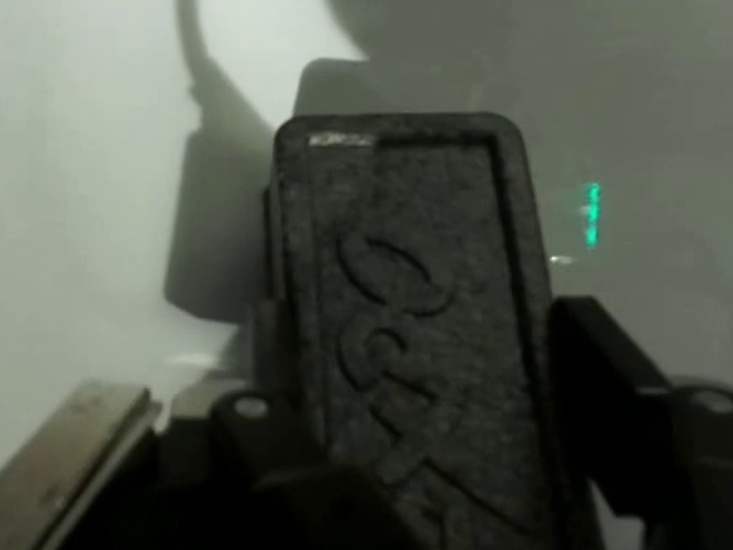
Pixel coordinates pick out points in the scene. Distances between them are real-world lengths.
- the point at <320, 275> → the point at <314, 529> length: 3.0 inches
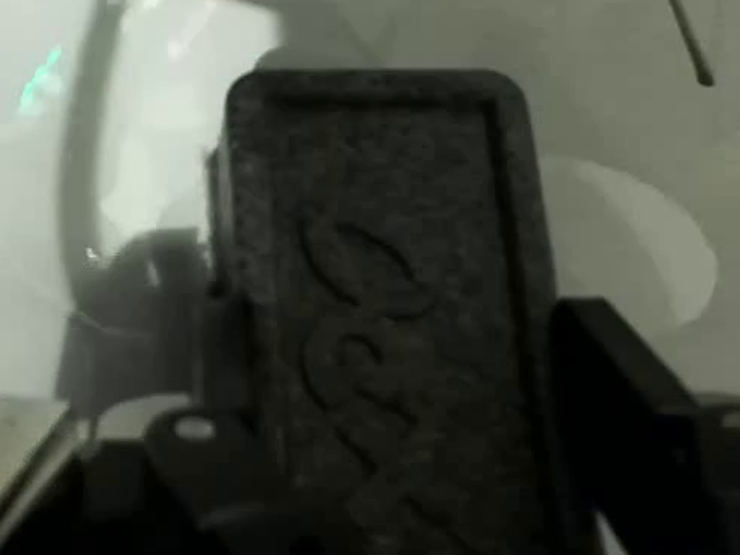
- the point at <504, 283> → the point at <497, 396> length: 0.8 inches
